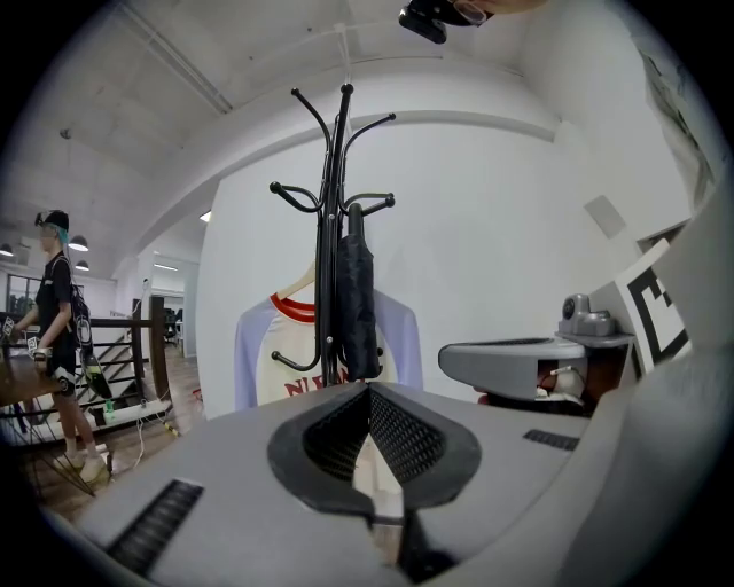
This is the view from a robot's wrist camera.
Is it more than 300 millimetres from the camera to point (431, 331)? yes
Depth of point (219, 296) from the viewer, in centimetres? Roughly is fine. 80
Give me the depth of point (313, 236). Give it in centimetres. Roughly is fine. 71
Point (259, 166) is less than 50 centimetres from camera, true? no
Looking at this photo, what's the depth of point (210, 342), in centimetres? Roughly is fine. 78
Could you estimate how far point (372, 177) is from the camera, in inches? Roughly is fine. 28
